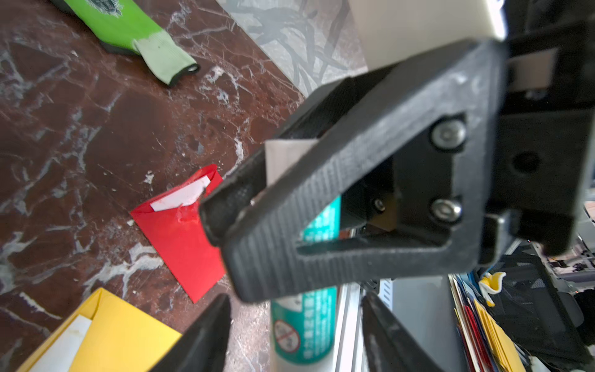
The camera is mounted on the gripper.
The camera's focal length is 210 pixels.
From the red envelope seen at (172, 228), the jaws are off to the right as seen in the photo.
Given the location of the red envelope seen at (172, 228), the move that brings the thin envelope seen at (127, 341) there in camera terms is 0.3 in to the right, 3.1 in up and 2.1 in forward.
